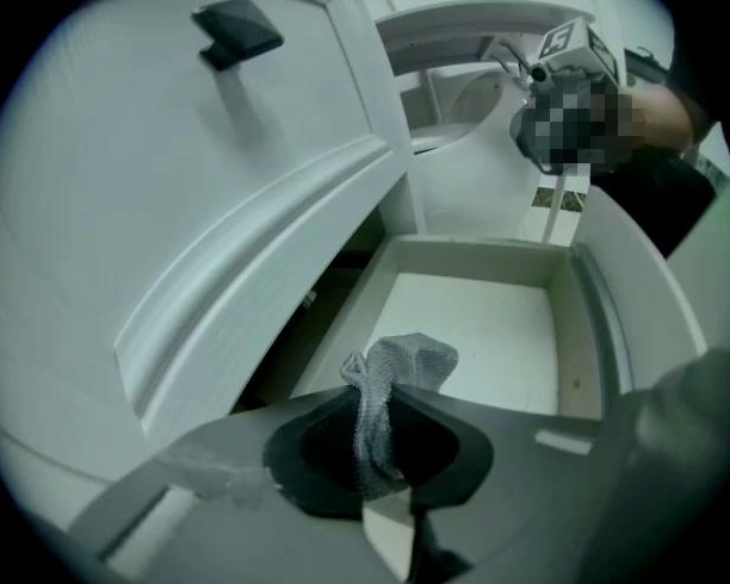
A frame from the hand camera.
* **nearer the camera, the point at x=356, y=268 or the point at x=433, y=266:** the point at x=433, y=266
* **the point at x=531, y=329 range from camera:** 15.2cm
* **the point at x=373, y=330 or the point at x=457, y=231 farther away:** the point at x=457, y=231
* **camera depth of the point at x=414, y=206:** 21.8cm
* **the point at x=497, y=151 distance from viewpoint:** 34.5cm
